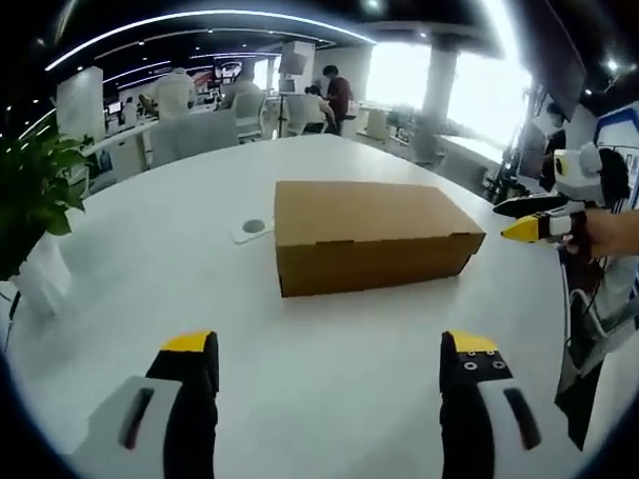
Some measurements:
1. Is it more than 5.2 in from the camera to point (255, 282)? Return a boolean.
true
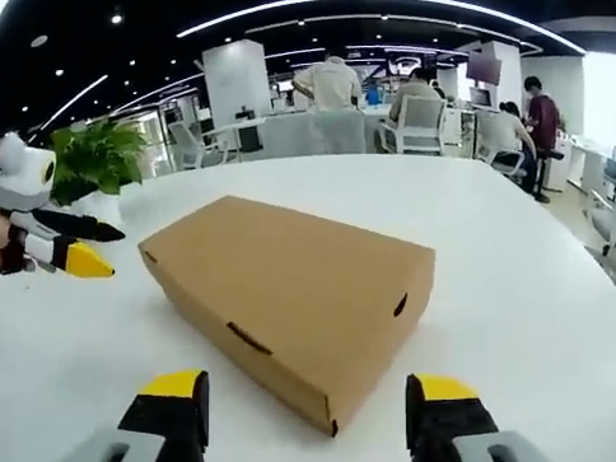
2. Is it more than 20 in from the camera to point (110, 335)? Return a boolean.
false
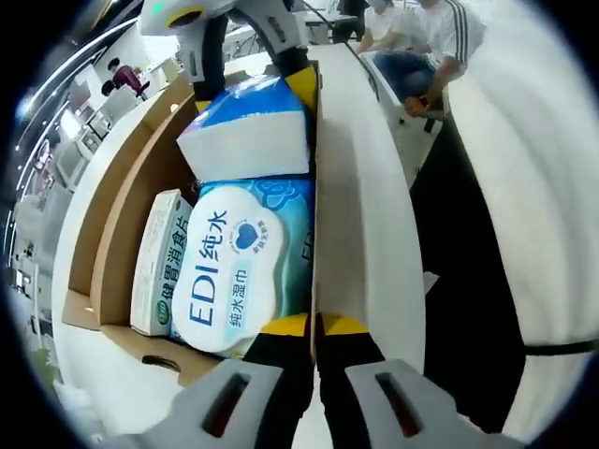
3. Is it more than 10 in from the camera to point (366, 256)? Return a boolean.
false
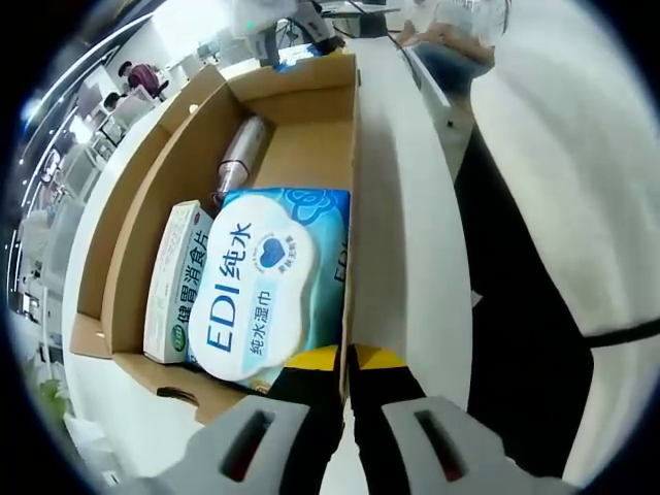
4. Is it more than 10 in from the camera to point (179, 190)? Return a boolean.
false
